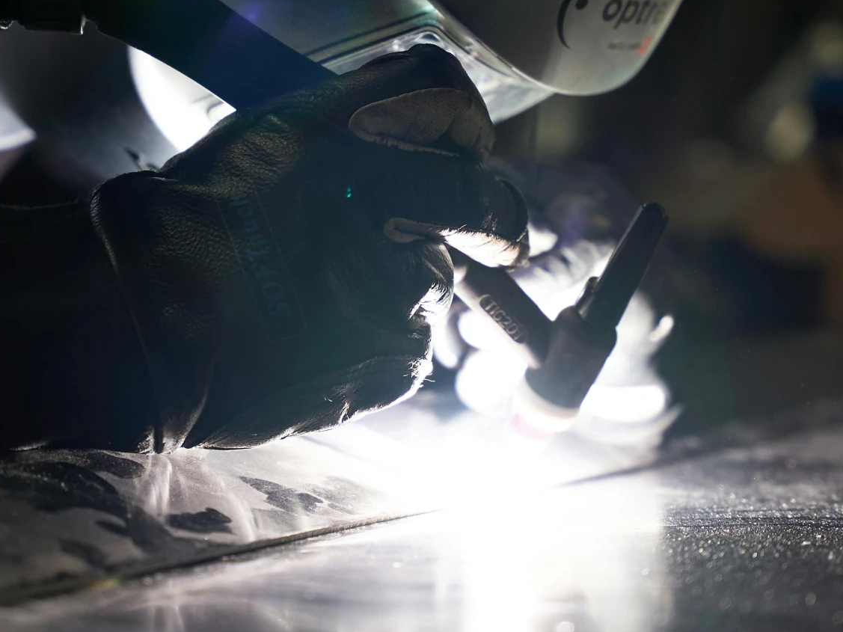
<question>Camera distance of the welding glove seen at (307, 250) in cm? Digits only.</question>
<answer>57.5</answer>
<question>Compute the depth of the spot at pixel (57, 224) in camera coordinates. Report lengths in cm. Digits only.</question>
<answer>57.0</answer>
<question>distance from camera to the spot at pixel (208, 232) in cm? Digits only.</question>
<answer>56.3</answer>
